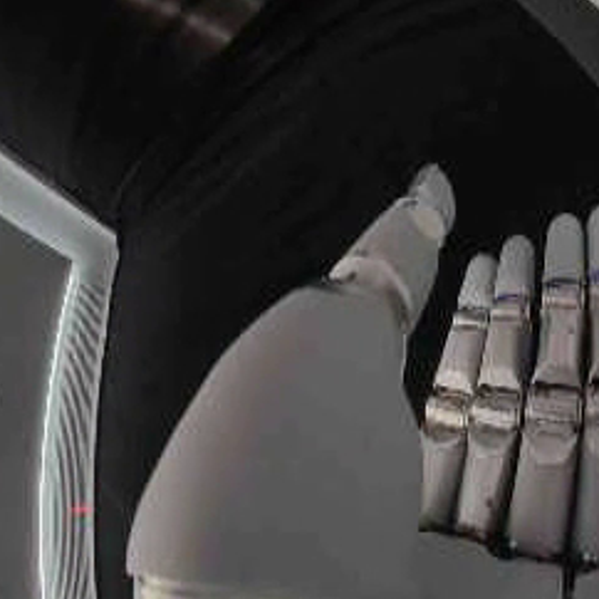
Operator: What's the z-distance of point column 172, row 402 from the camera?
Robot: Approx. 1008 mm.
Operator: What's the z-distance of point column 167, row 382 from the camera?
Robot: Approx. 1050 mm.
Operator: What's the z-distance of point column 167, row 221 from the camera?
Robot: Approx. 1357 mm.
